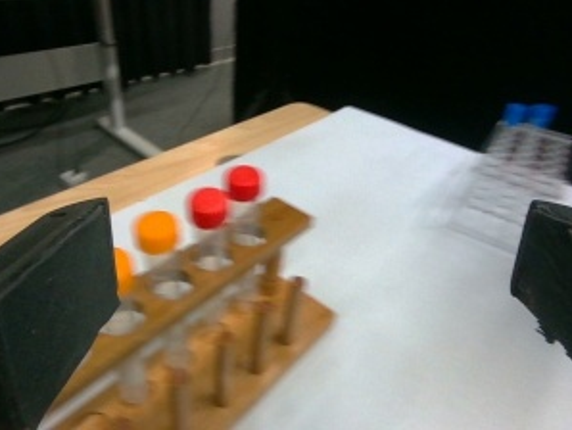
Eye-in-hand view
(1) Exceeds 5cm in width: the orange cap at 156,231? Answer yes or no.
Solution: no
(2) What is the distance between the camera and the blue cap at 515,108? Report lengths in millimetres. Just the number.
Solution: 411
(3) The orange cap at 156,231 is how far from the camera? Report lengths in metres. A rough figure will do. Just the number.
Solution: 0.19
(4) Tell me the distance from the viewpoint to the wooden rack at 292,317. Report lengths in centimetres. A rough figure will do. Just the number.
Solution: 26
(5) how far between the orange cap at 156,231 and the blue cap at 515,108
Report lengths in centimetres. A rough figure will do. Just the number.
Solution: 38
